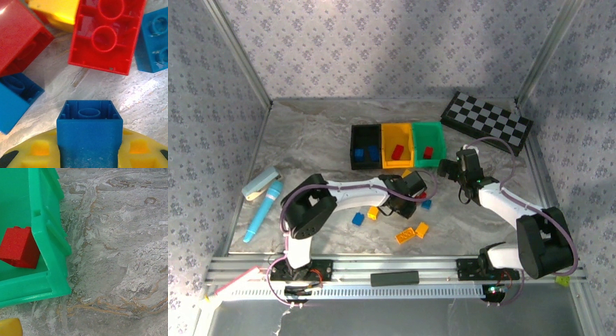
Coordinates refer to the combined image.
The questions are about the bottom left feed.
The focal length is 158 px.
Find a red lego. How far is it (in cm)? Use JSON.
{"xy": [19, 247], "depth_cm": 17.1}
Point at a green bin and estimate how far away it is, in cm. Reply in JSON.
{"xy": [48, 249], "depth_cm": 12.6}
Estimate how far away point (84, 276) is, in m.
0.183
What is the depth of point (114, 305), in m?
0.166
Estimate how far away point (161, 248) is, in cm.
17.6
